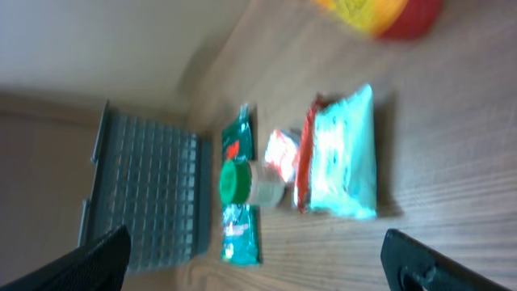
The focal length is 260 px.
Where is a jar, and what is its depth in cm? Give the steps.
Location: (252, 184)
Edges: (220, 181), (284, 185)
Span in the image = sqrt((284 - 220)^2 + (185 - 181)^2) = 64 px
True span: about 9.7 cm
Depth = focal length * true span / span in the image = 260 * 9.7 / 64 = 39.4 cm
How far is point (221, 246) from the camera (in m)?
0.580
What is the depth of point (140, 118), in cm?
66.2
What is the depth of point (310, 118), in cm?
32.9
